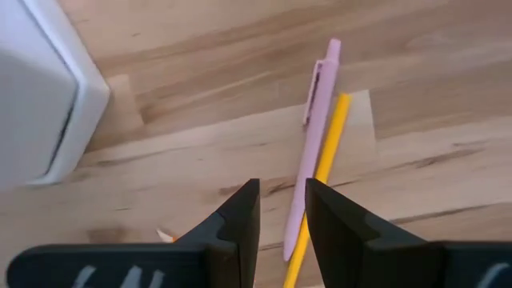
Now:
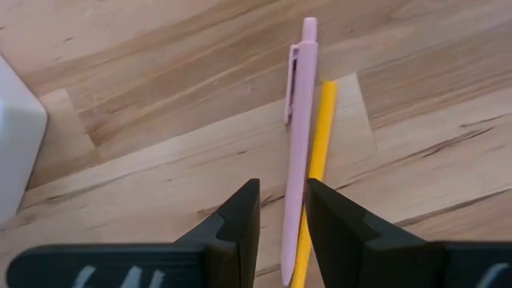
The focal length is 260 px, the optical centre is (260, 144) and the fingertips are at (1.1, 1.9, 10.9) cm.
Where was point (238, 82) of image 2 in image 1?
[268, 85]
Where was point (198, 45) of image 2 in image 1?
[238, 51]
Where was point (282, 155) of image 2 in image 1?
[296, 151]
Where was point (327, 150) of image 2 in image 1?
[336, 151]
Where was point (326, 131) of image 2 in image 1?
[336, 136]
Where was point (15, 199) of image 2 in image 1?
[74, 160]
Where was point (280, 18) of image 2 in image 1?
[310, 37]
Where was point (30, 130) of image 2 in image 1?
[97, 105]
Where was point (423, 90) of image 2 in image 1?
[425, 110]
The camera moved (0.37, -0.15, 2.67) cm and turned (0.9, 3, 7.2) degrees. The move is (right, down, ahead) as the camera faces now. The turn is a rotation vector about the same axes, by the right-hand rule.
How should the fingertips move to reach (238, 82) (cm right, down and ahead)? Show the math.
Same point in image 1: (268, 85)
Lens distortion: small
Corrected for the turn = (268, 85) rotated by (-0.9, -3, -7.2) degrees = (247, 90)
Parallax in x = 247 - 238 = 9 px, too small to triangulate
Depth by eye ≈ 13.2 cm
Right of the camera = (x - centre x) × depth / focal length = (238 - 260) × 13.2 / 260 = -1.1 cm
Down from the camera = (y - centre y) × depth / focal length = (82 - 144) × 13.2 / 260 = -3.1 cm
From the fingertips = (right, down, depth) - fingertips = (-1.1, -3.1, 13.2) - (1.1, 1.9, 10.9) = (-2.2, -5.0, 2.3) cm
Between the fingers? no
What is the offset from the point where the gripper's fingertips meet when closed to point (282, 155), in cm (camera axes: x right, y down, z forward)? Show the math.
Same point in image 1: (296, 151)
Lens distortion: small
Corrected for the turn = (296, 151) rotated by (-0.9, -3, -7.2) degrees = (283, 151)
Parallax in y = 151 - 155 = -4 px, too small to triangulate
Depth by eye ≈ 13.9 cm
Right of the camera = (x - centre x) × depth / focal length = (282 - 260) × 13.9 / 260 = 1.2 cm
Down from the camera = (y - centre y) × depth / focal length = (155 - 144) × 13.9 / 260 = 0.6 cm
From the fingertips = (right, down, depth) - fingertips = (1.2, 0.6, 13.9) - (1.1, 1.9, 10.9) = (0.1, -1.3, 3.0) cm
Between the fingers? no
